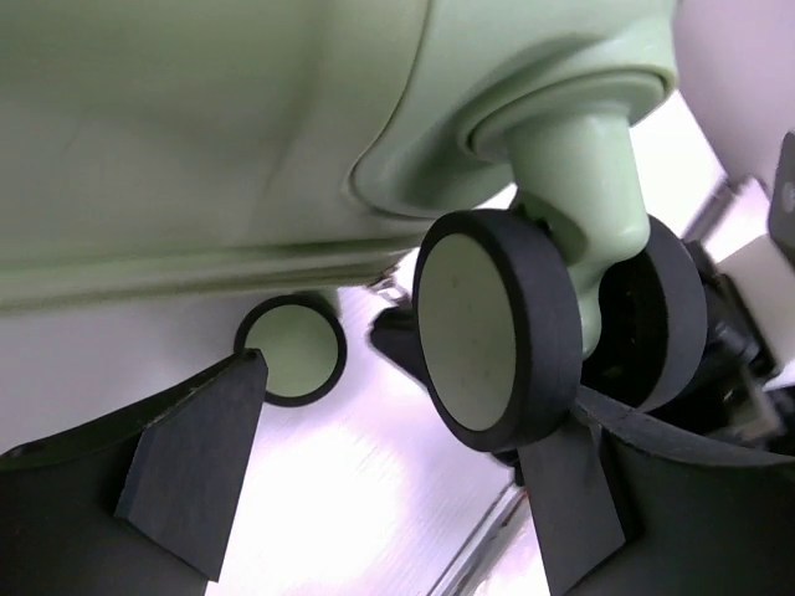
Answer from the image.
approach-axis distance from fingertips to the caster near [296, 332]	0.070 m
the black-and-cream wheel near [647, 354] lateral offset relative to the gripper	Right by 0.082 m
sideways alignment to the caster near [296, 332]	Left by 0.048 m
